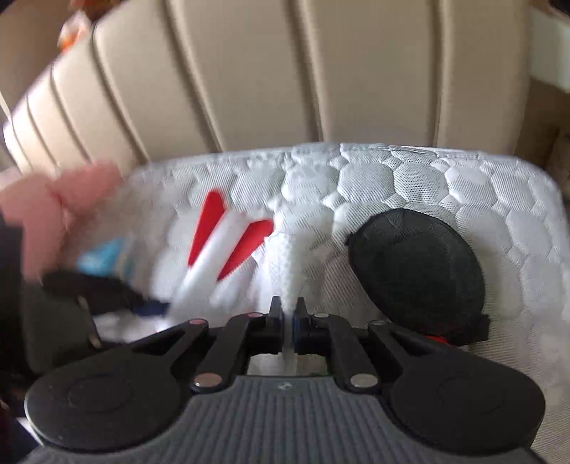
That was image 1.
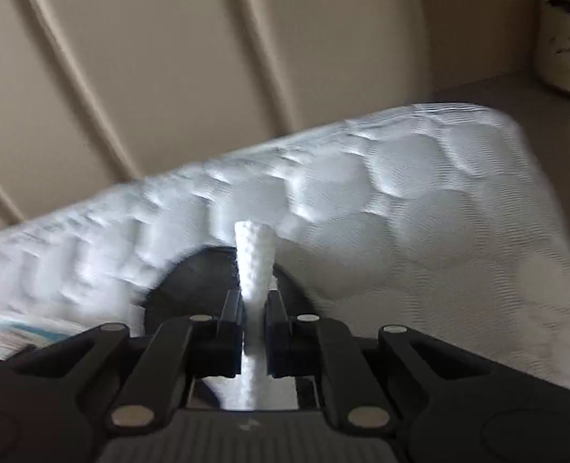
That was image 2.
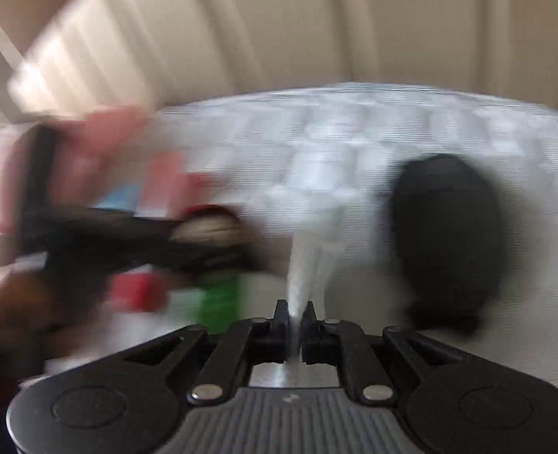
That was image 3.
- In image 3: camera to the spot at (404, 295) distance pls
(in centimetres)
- 19.2 cm
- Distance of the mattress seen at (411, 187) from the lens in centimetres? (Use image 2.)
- 31.1 cm
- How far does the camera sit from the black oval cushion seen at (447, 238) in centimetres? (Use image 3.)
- 18.2 cm
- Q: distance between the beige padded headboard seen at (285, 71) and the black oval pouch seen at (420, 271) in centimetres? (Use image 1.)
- 31.2 cm
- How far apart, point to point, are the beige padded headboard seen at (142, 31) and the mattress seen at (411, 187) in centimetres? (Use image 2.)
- 27.4 cm
